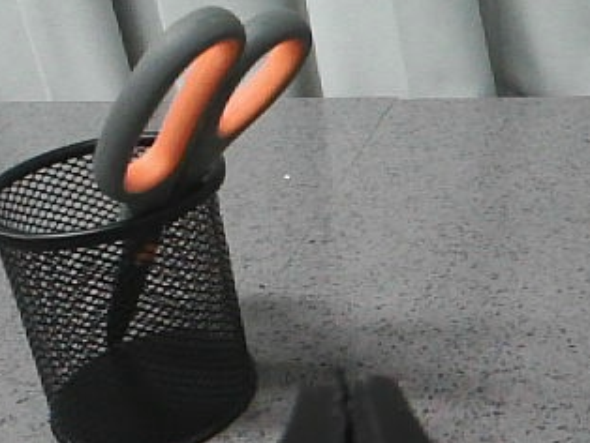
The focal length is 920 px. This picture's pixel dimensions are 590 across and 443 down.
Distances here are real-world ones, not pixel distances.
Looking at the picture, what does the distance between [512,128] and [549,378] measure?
259mm

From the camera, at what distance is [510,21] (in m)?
0.654

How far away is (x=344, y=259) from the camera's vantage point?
458 millimetres

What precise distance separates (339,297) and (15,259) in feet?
0.528

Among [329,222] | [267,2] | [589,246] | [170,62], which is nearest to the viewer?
[170,62]

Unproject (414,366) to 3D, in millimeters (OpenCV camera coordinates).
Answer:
(48, 59, 371)

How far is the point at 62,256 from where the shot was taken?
1.001 feet

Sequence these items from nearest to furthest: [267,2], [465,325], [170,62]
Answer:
[170,62] → [465,325] → [267,2]

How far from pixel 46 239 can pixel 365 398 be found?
0.215 meters

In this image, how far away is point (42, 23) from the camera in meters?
0.724

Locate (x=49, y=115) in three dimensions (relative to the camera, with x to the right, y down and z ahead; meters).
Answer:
(-0.191, -0.083, 0.732)

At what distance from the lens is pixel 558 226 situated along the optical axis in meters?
0.457

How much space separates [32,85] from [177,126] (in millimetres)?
530

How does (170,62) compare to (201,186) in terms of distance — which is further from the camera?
(201,186)

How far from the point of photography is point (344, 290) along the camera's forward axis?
0.432 meters

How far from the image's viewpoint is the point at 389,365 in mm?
375

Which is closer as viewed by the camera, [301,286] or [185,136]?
[185,136]

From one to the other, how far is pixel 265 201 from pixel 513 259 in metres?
0.161

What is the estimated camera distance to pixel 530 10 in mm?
645

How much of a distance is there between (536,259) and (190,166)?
0.200 m

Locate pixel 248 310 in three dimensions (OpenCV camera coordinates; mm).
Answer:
(-21, 41, 429)

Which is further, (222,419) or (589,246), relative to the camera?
(589,246)

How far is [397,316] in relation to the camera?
40.5 centimetres
